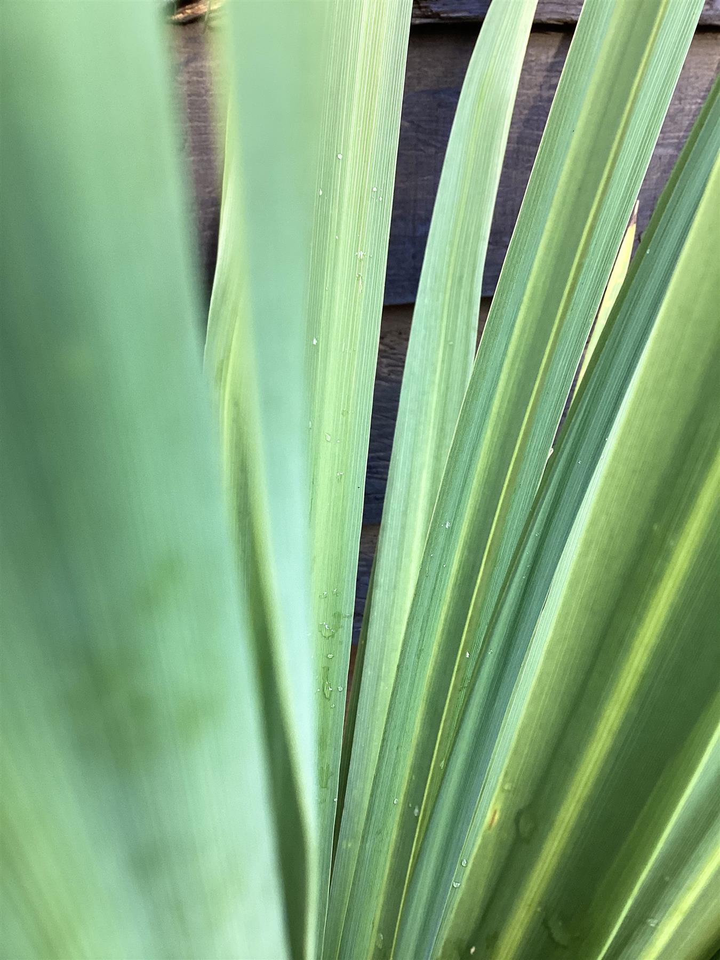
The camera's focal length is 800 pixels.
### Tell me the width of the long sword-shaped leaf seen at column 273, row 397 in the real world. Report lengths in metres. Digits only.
0.029

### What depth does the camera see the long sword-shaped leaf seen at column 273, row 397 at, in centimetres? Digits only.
26.4

